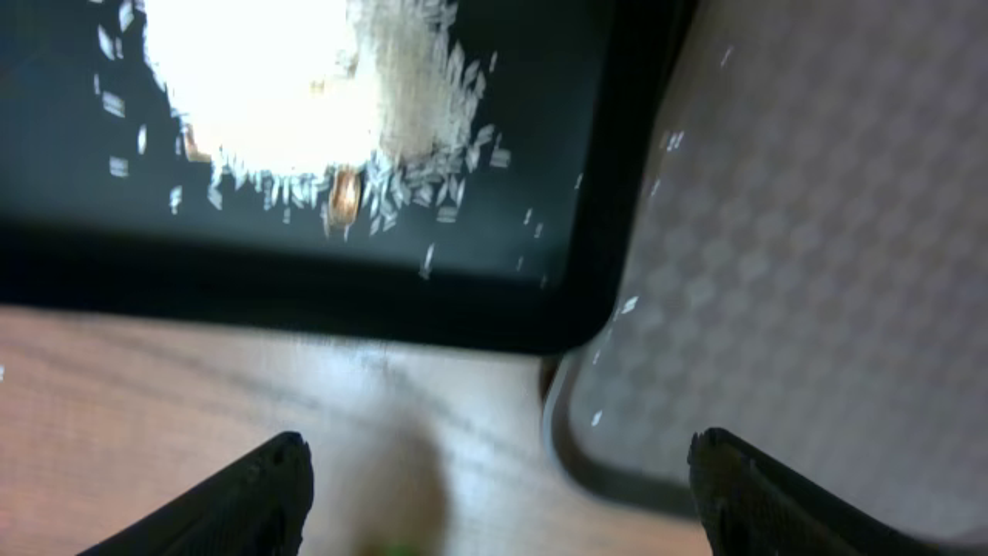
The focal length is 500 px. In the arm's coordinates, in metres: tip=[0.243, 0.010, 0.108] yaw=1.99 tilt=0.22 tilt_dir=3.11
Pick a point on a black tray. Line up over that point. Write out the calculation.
Black tray: at (101, 254)
Spot straight below the gripper: (469, 288)
Error right in the image: about -0.142 m
Error up in the image: about 0.016 m
Image right, in the arm's axes = (cos(yaw), sin(yaw)) = (cos(1.99), sin(1.99)) = (-0.407, 0.913)
Image up, in the arm's axes = (-sin(yaw), cos(yaw)) = (-0.913, -0.407)
Move = error right * image right + error up * image up = -0.142 * (-0.407, 0.913) + 0.016 * (-0.913, -0.407) = (0.043, -0.136) m
New position = tip + move = (0.243, 0.010) + (0.043, -0.136) = (0.286, -0.126) m
Distance to move = sqrt(0.043^2 + (-0.136)^2) = 0.143 m
Lined up before moving (within 0.02 m)? 0.143 >= 0.02, so no
